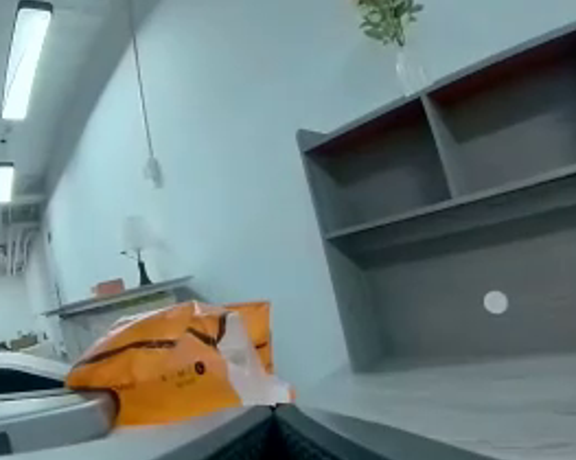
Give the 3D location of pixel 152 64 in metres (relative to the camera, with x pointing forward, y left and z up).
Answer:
(1.331, 0.595, 0.740)

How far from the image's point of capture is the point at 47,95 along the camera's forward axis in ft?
6.761

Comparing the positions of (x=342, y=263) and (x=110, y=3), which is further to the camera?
(x=110, y=3)

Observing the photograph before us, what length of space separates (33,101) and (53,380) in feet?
9.200

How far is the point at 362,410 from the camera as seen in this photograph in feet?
1.729

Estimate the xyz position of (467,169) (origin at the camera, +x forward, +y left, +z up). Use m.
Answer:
(0.616, -0.359, 0.124)

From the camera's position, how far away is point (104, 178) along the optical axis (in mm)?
1719

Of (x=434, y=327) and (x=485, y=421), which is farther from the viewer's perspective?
(x=434, y=327)

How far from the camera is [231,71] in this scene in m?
1.008

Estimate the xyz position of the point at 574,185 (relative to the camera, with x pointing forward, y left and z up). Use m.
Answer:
(0.490, -0.516, 0.088)

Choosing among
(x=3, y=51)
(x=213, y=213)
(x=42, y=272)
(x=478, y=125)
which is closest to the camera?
(x=478, y=125)

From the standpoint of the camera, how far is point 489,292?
60.8 cm

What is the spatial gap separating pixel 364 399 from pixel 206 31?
48.28 inches

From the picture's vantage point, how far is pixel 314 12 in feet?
2.593

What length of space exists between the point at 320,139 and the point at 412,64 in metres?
0.259

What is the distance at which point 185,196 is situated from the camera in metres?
1.218

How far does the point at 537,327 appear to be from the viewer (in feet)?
1.795

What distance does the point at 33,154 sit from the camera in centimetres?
257.1

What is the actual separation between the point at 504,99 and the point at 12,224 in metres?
3.865

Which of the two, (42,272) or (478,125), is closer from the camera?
(478,125)

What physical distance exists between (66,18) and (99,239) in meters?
1.373

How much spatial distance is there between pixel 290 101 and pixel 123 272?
1308 mm

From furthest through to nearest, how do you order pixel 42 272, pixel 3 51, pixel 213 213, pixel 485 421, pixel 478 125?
pixel 42 272 → pixel 3 51 → pixel 213 213 → pixel 478 125 → pixel 485 421
